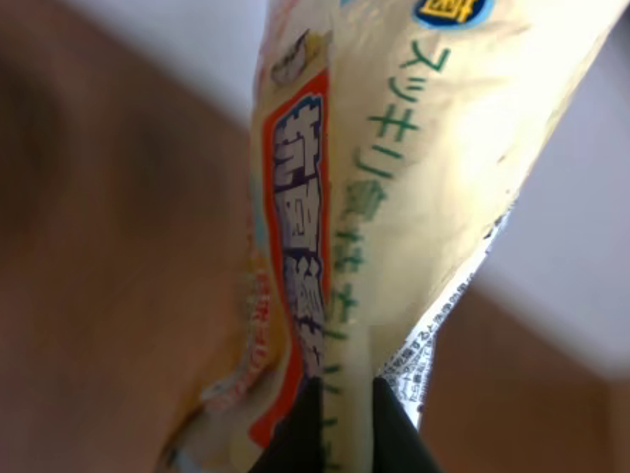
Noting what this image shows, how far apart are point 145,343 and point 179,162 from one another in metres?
0.189

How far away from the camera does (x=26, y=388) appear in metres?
0.373

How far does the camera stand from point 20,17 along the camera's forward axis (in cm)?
44.2

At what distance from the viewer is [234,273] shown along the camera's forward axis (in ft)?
1.650

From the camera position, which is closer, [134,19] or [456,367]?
[134,19]

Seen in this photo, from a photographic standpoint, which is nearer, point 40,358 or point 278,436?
point 278,436

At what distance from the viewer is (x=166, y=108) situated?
50.4 centimetres

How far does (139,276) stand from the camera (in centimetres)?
44.5

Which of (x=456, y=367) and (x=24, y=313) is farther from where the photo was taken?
(x=456, y=367)

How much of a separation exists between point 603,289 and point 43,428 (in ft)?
2.676

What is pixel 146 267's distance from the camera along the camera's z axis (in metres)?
0.451

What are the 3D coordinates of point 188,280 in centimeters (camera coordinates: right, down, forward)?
(-12.8, 4.5, 47.2)

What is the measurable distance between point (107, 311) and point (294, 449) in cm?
40.3

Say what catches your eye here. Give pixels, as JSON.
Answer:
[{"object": "packet", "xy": [416, 185]}]

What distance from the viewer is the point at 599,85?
1.445ft

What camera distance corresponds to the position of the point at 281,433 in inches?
2.72

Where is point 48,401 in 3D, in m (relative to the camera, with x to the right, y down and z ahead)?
(-0.214, 0.133, 0.379)

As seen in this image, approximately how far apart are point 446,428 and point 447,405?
0.031m
